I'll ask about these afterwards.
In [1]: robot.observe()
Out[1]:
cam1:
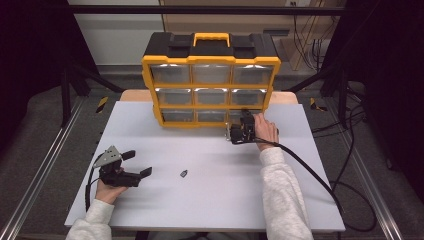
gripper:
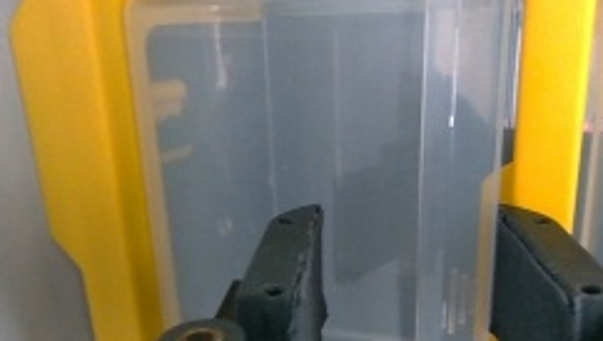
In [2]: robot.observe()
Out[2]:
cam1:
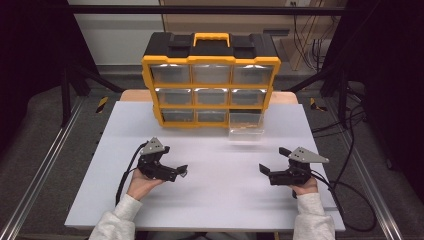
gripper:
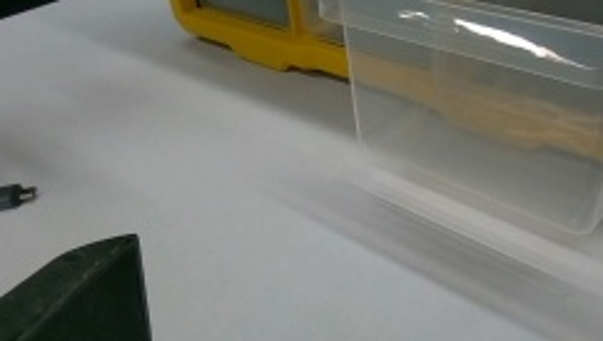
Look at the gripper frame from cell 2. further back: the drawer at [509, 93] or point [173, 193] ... point [173, 193]
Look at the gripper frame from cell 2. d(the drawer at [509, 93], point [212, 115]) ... 21.5 cm
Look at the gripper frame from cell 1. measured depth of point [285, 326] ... 7.0 cm
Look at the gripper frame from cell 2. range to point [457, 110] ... 20.4 cm
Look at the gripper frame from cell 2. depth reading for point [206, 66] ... 42.6 cm
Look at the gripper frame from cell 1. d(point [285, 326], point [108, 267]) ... 7.3 cm
